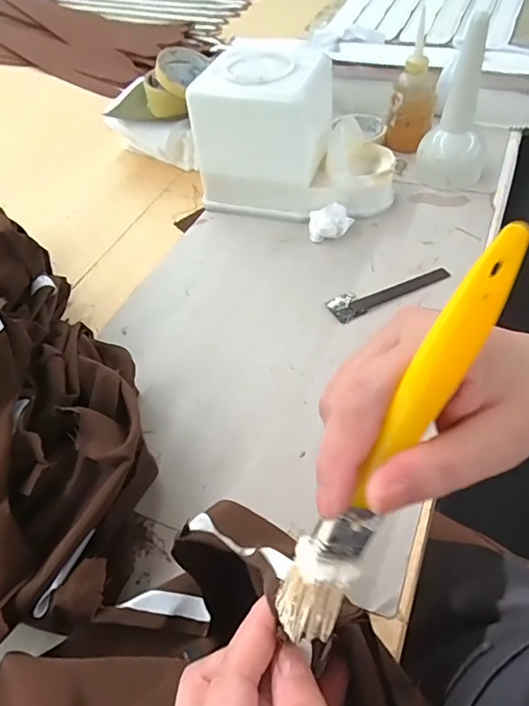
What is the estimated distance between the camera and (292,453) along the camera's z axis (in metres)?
0.429

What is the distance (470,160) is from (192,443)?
1.689 feet

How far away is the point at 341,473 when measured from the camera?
174 millimetres

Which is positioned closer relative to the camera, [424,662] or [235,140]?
[424,662]

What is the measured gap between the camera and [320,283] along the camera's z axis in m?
0.563

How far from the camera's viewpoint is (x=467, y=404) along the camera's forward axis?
0.183 meters

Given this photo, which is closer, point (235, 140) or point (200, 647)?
point (200, 647)

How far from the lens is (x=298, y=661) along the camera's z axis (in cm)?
19.6

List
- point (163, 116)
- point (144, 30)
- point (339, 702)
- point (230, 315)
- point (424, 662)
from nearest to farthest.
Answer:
1. point (339, 702)
2. point (424, 662)
3. point (230, 315)
4. point (163, 116)
5. point (144, 30)

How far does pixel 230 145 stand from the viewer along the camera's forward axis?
23.62 inches

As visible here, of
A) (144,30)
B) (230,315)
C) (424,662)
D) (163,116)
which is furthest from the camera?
(144,30)

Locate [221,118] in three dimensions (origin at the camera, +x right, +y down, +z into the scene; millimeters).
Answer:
(-51, -274, 578)

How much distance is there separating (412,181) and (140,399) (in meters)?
0.473

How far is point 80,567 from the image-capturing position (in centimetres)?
33.3

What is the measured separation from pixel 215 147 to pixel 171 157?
0.161 meters

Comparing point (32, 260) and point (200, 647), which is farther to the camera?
point (32, 260)

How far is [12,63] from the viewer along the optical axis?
102.9 centimetres

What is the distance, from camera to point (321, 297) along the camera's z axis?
55.0cm

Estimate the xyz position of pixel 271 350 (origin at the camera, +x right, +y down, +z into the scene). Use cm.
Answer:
(0.8, -0.3, 51.2)

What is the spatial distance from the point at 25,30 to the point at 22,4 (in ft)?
0.311

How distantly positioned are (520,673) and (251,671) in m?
0.232

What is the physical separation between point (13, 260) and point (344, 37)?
0.772 metres

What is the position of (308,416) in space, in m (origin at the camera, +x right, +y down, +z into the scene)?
(0.040, 0.058, 0.450)
